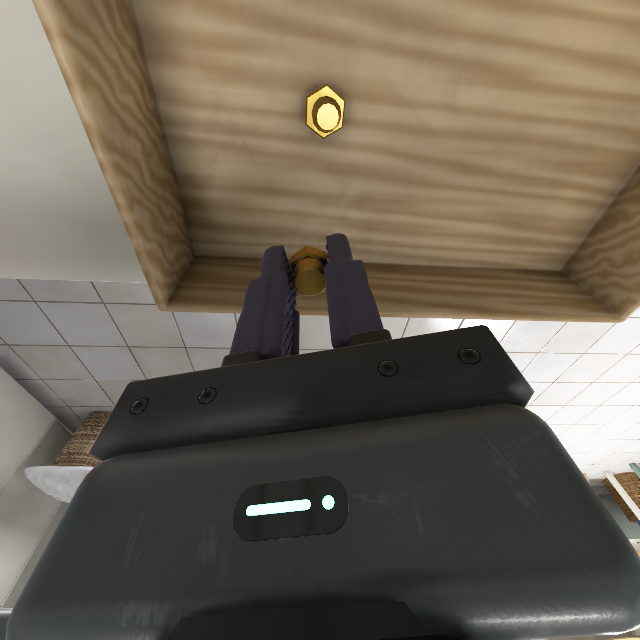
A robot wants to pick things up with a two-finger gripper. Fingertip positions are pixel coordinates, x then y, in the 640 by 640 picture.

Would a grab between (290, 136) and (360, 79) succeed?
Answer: Yes

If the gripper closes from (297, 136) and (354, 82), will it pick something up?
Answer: Yes

